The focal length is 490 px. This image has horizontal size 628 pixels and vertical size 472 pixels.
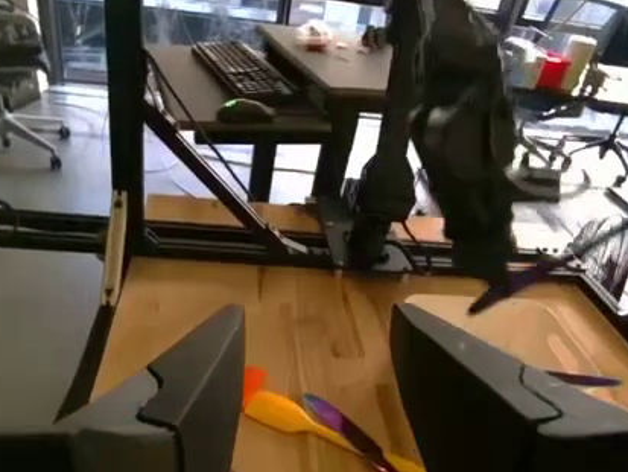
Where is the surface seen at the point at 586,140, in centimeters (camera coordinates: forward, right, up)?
(389.1, 206.0, 72.3)

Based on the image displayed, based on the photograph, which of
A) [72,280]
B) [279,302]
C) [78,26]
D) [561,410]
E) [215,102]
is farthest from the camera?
[78,26]

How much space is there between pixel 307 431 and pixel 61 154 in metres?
2.81

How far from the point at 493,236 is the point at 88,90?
3746mm

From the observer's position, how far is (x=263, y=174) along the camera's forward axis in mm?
1788

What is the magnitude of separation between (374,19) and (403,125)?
10.123 feet

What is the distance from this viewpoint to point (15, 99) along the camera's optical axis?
3.03m

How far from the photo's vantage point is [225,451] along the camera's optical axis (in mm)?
84

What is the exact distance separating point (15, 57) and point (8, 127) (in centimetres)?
55.3

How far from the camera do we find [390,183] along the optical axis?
70.4cm

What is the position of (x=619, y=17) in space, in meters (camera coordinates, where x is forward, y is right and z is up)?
(3.543, 2.101, 1.508)

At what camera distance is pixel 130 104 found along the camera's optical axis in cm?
60.0

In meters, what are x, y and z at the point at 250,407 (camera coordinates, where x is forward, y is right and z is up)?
(0.530, -0.070, -0.185)

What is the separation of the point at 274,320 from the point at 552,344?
35.7cm

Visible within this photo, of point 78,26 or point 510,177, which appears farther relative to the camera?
point 78,26

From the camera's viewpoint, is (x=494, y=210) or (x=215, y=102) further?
(x=215, y=102)

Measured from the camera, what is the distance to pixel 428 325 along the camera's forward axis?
0.305ft

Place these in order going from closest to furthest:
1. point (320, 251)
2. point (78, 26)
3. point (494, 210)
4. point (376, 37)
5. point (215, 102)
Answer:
1. point (494, 210)
2. point (320, 251)
3. point (215, 102)
4. point (376, 37)
5. point (78, 26)

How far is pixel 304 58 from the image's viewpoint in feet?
4.25

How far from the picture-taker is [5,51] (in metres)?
2.33

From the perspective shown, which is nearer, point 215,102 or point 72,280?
point 215,102

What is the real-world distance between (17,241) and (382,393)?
553 mm

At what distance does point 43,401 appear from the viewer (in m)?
1.42
